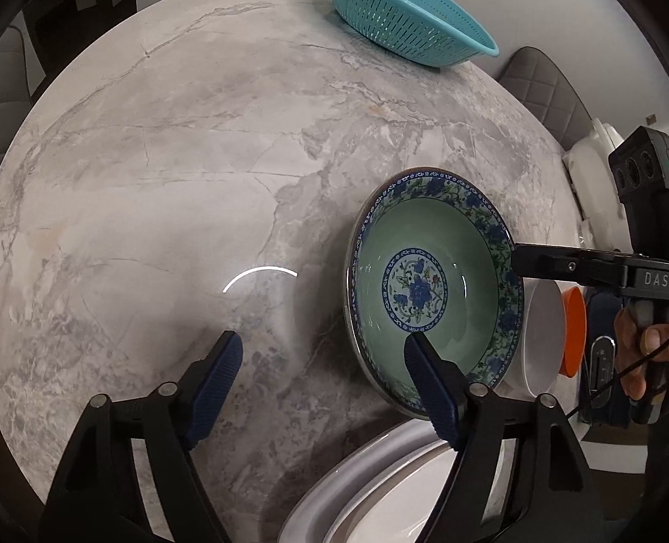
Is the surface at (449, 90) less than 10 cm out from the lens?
no
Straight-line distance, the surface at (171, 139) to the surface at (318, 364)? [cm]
18.1
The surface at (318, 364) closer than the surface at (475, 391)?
no
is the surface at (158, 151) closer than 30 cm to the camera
yes
